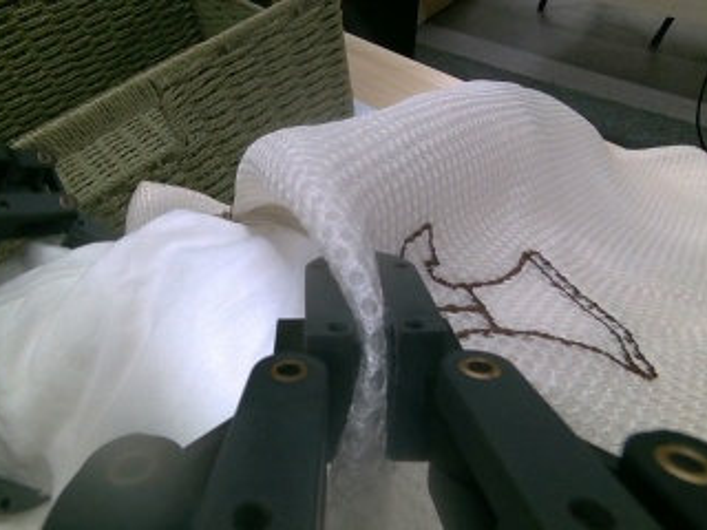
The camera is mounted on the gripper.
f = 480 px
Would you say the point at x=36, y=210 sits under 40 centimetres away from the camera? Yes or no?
yes
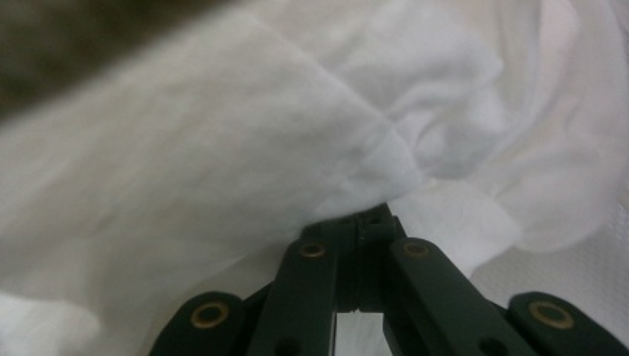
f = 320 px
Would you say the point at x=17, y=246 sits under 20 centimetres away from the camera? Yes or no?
yes
